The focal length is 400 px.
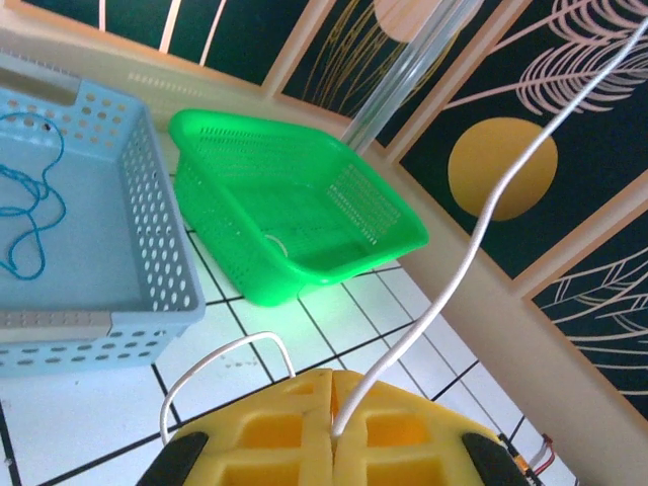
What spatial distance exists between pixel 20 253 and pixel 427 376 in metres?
0.47

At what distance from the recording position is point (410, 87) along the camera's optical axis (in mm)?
770

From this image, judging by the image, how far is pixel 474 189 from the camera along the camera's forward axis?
712 mm

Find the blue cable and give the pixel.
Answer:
[36, 196]

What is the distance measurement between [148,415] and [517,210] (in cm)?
62.1

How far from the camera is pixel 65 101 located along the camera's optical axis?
0.40 meters

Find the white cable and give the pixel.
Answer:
(476,233)

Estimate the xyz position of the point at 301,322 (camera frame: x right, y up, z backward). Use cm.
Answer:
(-2.4, -8.9, -46.3)

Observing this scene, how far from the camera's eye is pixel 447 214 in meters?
0.74

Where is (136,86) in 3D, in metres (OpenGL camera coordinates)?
(-0.234, 0.200, -0.500)

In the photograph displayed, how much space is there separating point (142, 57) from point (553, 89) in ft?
1.98

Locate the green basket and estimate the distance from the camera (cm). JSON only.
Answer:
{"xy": [334, 273], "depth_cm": 38.9}

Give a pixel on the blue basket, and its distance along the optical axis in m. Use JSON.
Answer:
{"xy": [152, 233], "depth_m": 0.362}

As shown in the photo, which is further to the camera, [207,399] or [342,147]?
[342,147]

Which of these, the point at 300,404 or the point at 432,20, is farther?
the point at 432,20

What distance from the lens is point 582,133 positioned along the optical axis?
0.61 meters

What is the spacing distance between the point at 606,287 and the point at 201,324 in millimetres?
584

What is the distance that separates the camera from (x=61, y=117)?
1.334 feet

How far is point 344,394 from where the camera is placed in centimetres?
7.7

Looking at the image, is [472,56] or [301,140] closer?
[301,140]

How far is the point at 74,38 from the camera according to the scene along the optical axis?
423 millimetres
